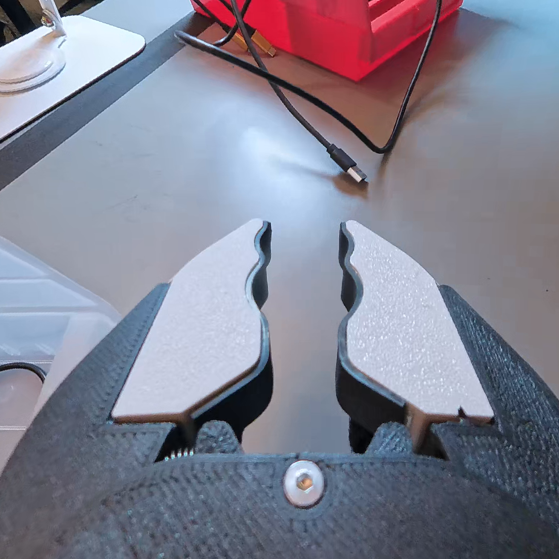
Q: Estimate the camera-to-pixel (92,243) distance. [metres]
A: It's 0.259m away.
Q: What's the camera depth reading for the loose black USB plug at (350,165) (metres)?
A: Its depth is about 0.243m.
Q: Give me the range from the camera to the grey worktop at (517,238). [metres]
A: Its depth is about 0.209m.
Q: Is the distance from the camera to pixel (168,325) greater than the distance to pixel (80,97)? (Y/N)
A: N.
